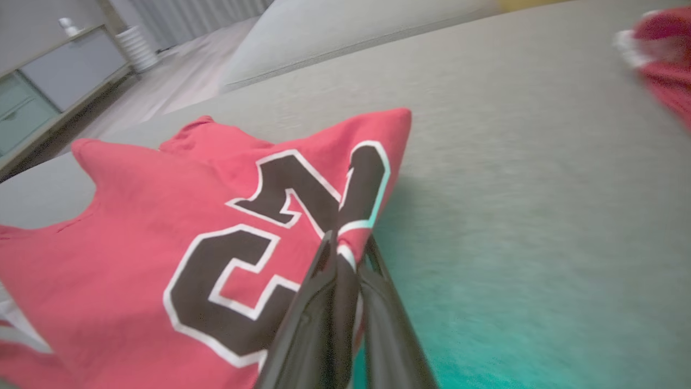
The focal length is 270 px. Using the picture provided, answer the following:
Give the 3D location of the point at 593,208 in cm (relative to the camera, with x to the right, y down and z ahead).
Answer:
(10.4, 0.6, 10.9)

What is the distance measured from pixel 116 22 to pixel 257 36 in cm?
304.8

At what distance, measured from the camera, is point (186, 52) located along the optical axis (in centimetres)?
278.4

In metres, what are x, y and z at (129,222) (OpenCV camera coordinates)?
(-0.108, 0.014, 0.130)

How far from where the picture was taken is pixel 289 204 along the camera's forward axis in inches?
4.69

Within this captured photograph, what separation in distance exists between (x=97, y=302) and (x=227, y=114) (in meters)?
0.206

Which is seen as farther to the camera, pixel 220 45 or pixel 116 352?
pixel 220 45

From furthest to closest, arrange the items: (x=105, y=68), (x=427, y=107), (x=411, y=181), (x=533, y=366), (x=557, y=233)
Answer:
(x=105, y=68)
(x=427, y=107)
(x=411, y=181)
(x=557, y=233)
(x=533, y=366)

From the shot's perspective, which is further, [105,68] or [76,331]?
[105,68]

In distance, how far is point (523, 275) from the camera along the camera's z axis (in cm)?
9.8

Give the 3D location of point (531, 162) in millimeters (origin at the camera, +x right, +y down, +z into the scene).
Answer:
(91, -16, 132)

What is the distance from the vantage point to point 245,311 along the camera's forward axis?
8.5 cm

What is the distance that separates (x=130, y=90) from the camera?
91.74 inches

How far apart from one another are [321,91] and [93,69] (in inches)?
110.24

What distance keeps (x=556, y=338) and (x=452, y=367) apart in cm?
3.6

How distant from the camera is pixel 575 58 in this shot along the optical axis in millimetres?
189

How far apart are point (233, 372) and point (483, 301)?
0.089 m

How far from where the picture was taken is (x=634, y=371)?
7.2 centimetres

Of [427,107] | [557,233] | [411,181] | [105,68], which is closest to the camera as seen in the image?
[557,233]

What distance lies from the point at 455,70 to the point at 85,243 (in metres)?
0.263

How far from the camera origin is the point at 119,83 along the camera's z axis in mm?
2644

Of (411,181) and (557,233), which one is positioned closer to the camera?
(557,233)

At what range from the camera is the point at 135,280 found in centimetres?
10.1
